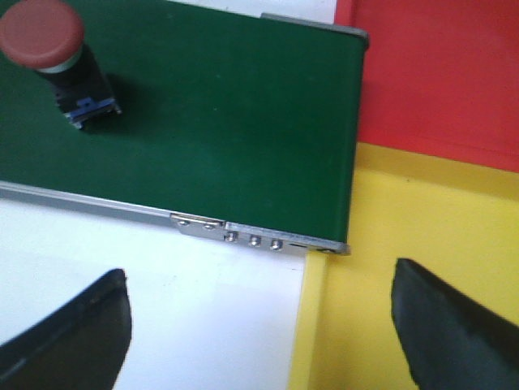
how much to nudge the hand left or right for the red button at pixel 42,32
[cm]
10.3 left
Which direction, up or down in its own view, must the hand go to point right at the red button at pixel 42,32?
up
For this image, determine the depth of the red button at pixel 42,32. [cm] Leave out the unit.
18.6
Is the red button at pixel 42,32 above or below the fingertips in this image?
above
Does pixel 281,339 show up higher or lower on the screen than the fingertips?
lower
